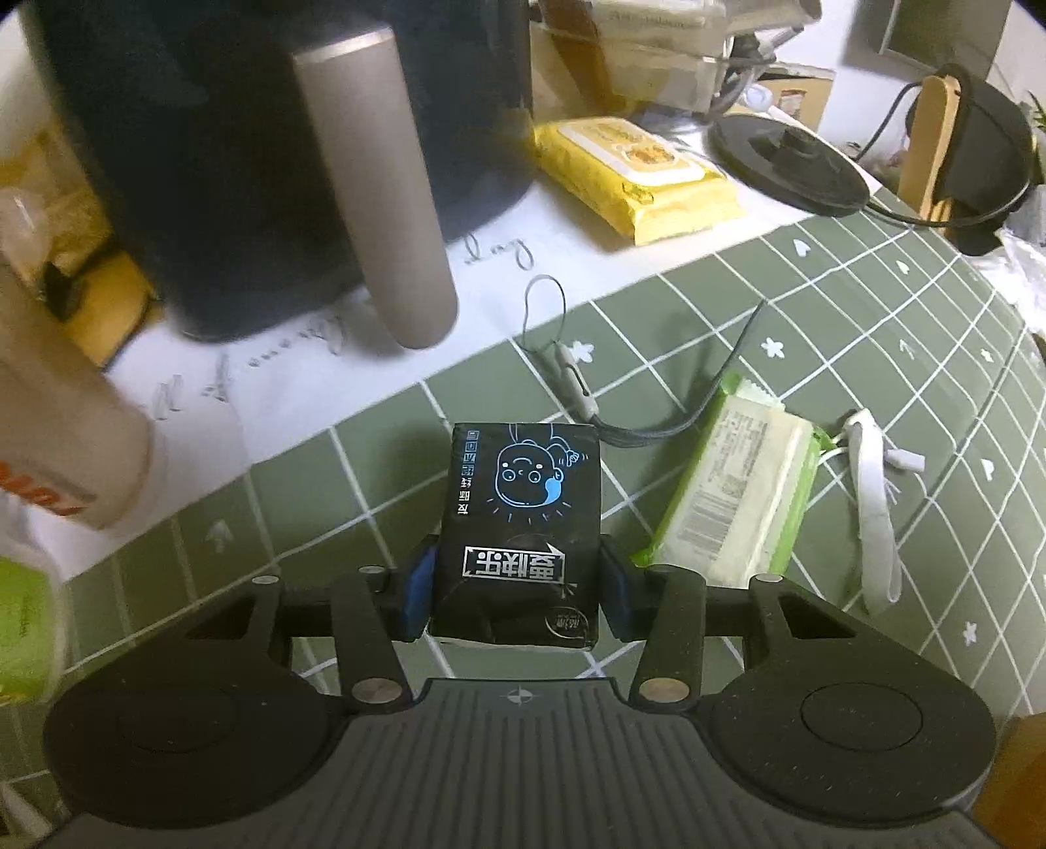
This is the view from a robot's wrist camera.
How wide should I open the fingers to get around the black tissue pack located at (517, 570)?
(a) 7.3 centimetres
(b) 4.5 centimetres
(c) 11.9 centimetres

(b)

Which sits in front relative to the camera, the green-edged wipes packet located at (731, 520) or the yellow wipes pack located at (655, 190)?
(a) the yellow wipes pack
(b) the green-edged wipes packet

(b)

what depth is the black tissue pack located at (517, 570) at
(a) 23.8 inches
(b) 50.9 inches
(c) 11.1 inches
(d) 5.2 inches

(d)

